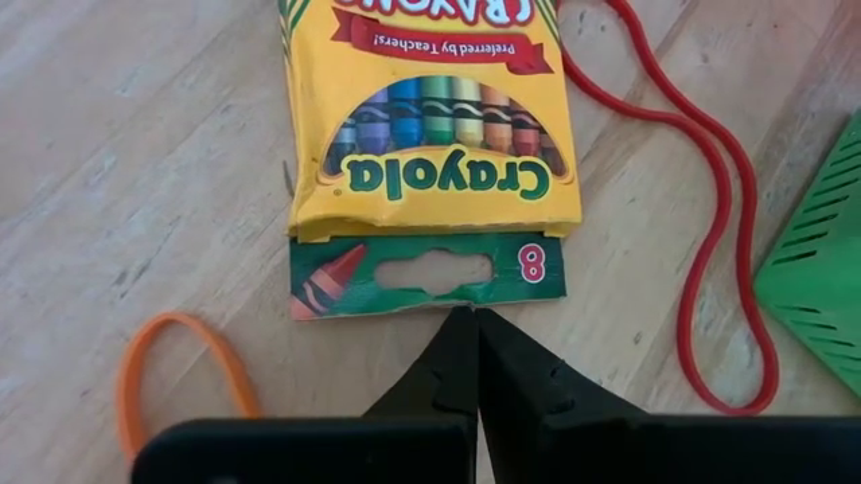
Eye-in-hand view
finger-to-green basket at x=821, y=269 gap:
87mm
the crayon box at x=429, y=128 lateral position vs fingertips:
11mm to the left
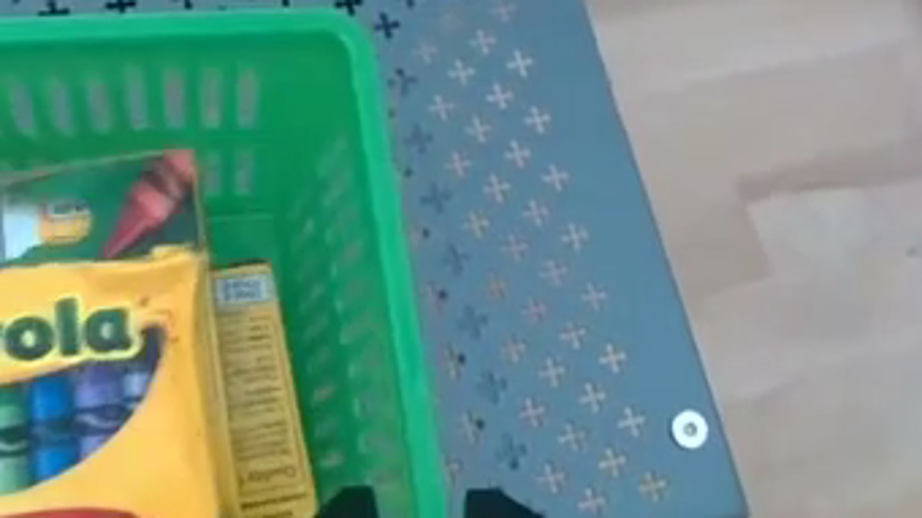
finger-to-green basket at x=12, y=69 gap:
105mm
